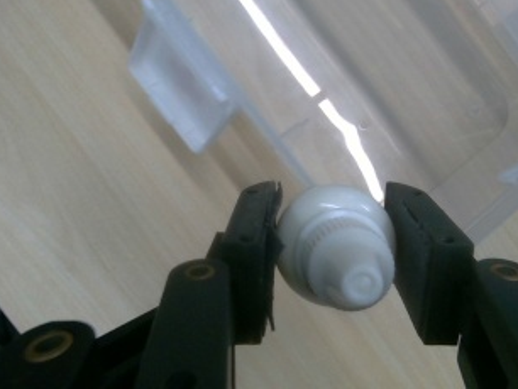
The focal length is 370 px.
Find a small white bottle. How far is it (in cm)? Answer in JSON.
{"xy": [337, 237], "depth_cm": 7.7}
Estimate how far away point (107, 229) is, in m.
0.260
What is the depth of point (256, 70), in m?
0.273
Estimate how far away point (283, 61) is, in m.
0.275
